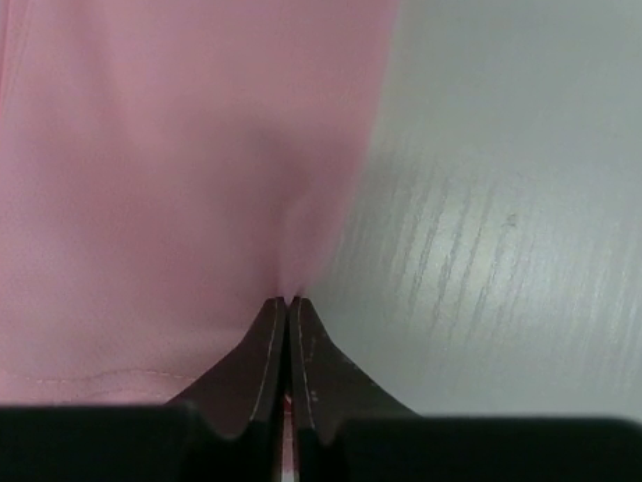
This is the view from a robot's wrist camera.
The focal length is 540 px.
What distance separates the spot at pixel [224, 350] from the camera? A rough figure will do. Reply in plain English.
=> Around 6 inches.
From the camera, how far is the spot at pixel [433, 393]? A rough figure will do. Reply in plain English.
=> About 6 inches from the camera.
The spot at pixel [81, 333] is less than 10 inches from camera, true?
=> Yes
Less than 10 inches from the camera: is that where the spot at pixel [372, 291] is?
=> Yes
